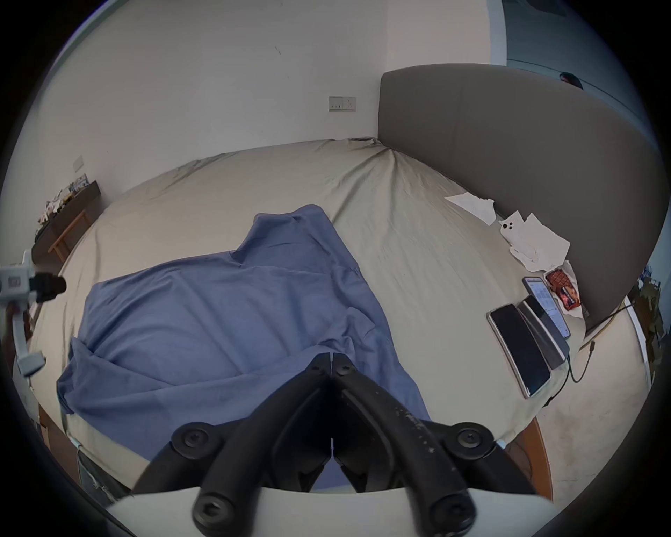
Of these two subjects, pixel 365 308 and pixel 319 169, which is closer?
pixel 365 308

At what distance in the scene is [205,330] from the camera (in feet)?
0.754

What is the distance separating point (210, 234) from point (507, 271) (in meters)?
0.660

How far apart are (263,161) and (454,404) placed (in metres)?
1.006

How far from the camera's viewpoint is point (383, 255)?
0.343m

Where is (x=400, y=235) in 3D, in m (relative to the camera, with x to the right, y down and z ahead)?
(0.132, -0.069, 0.386)

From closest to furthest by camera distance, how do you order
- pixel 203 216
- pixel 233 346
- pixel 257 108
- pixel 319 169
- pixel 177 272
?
pixel 233 346
pixel 177 272
pixel 203 216
pixel 319 169
pixel 257 108

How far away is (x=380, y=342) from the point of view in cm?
21.6

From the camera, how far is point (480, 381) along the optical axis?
0.610 ft

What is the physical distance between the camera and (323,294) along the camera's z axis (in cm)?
27.6

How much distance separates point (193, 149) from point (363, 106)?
1.146 metres

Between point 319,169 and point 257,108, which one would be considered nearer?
point 319,169

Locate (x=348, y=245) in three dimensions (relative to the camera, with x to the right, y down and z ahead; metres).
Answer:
(0.024, -0.043, 0.361)

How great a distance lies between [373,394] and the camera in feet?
0.216

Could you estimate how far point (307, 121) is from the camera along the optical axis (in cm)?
102.0

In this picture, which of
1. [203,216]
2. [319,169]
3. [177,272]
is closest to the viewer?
[177,272]

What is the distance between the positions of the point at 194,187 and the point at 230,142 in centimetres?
60.2

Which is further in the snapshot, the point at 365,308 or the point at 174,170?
the point at 174,170

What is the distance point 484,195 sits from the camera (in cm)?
51.5

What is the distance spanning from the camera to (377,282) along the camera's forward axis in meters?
0.302

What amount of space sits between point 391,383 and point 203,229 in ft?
1.610

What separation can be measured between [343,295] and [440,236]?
268mm

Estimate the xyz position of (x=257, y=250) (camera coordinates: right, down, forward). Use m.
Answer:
(-0.141, -0.033, 0.338)
